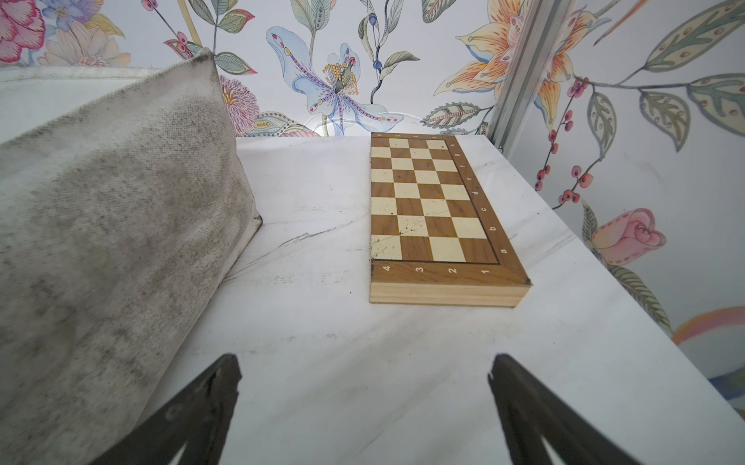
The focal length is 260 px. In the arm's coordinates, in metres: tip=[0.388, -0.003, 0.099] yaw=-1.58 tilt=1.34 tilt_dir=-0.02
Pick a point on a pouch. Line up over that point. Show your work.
Pouch: pixel (120, 209)
Spot straight below the gripper: (360, 440)
Offset right in the image: about -0.123 m
Offset up in the image: about 0.062 m
Image right, in the arm's axes = (cos(yaw), sin(yaw)) = (cos(-1.58), sin(-1.58)) = (-0.009, -1.000)
Image up, in the arm's axes = (-sin(yaw), cos(yaw)) = (1.000, -0.009)
Move = offset right * image right + offset up * image up = -0.123 * (-0.009, -1.000) + 0.062 * (1.000, -0.009) = (0.063, 0.122) m
Goal = tip + move = (0.388, -0.003) + (0.063, 0.122) = (0.451, 0.119) m
Distance to move = sqrt(0.063^2 + 0.122^2) = 0.137 m
Lined up already (within 0.02 m)? 0.137 >= 0.02, so no
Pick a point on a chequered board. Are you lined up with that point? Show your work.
Chequered board: pixel (431, 205)
Spot straight below the gripper: (360, 440)
Offset right in the image: about 0.065 m
Offset up in the image: about 0.168 m
Image right, in the arm's axes = (cos(yaw), sin(yaw)) = (cos(-1.58), sin(-1.58)) = (-0.009, -1.000)
Image up, in the arm's axes = (-sin(yaw), cos(yaw)) = (1.000, -0.009)
Move = offset right * image right + offset up * image up = 0.065 * (-0.009, -1.000) + 0.168 * (1.000, -0.009) = (0.167, -0.067) m
Goal = tip + move = (0.388, -0.003) + (0.167, -0.067) = (0.555, -0.070) m
Distance to move = sqrt(0.167^2 + (-0.067)^2) = 0.180 m
Lined up (within 0.02 m)? 0.180 >= 0.02, so no
